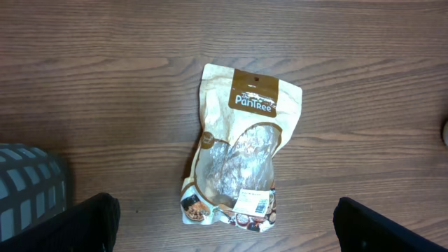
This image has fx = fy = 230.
Input: Advance the TCP 0.084 meters along its approach direction: would it remain short of the pouch at (241, 151)?
A. No
B. Yes
Output: B.
Input: So is the pouch at (241, 151) left of the fingers, or right of them?
A. right
B. left
Output: A.
